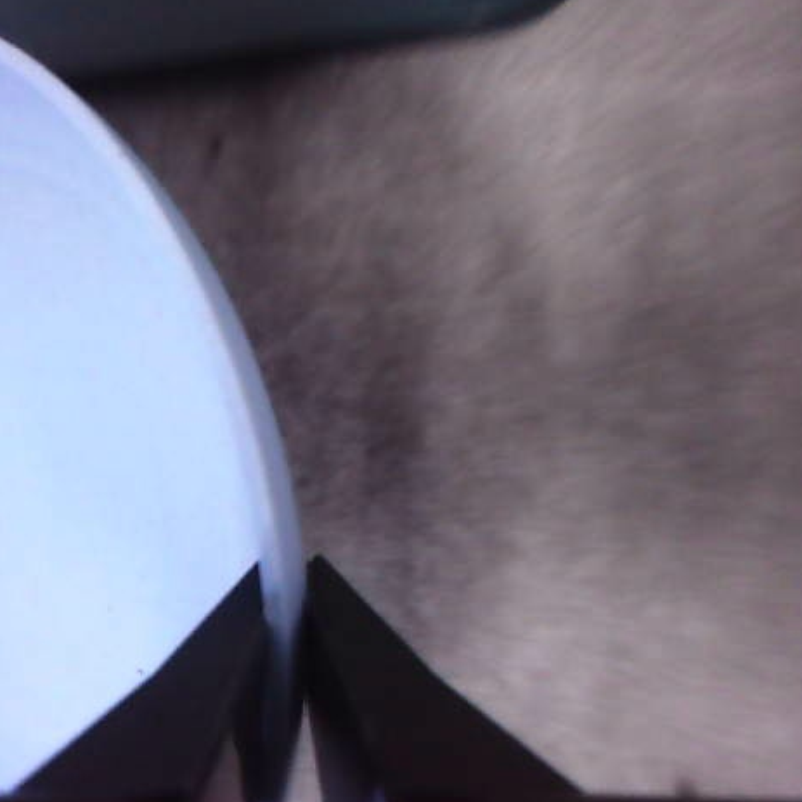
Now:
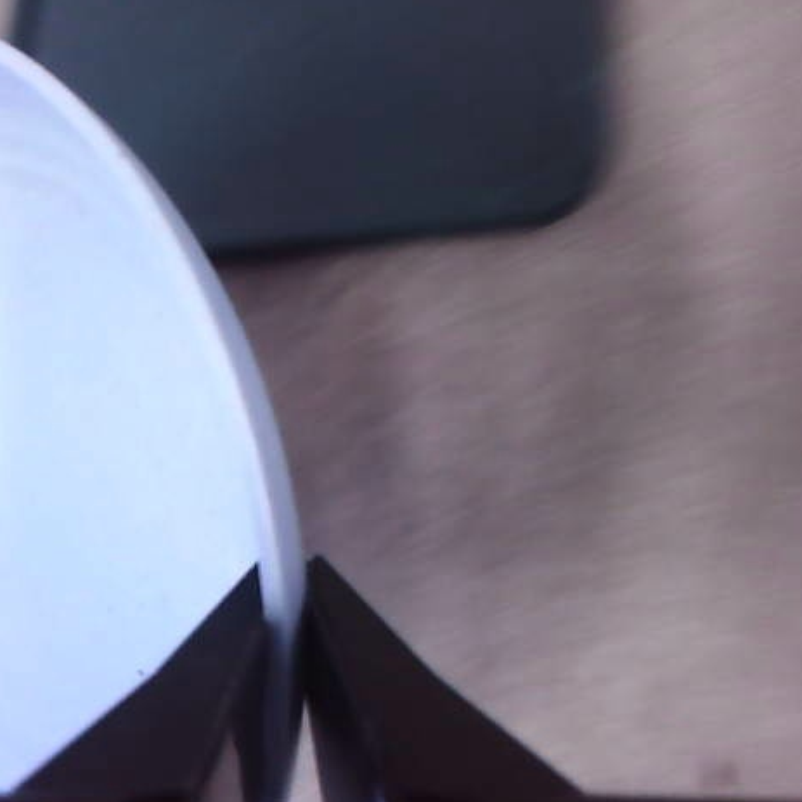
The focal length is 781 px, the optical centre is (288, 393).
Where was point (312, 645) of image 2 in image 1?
on the gripper
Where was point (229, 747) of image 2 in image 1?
on the gripper
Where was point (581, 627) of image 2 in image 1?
[521, 611]
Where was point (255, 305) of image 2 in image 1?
hidden
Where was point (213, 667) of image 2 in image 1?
on the gripper
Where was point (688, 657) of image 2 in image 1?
[659, 651]
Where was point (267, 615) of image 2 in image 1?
on the gripper
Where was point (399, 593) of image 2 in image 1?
hidden
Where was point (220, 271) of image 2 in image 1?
hidden
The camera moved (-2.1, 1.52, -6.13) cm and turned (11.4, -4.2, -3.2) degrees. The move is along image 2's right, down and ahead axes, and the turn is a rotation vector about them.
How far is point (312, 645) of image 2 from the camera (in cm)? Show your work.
In image 1: it moves with the camera, so can't triangulate
Estimated depth ≈ 10.0 cm
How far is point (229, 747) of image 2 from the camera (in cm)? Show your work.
In image 1: it moves with the camera, so can't triangulate
Estimated depth ≈ 7.3 cm
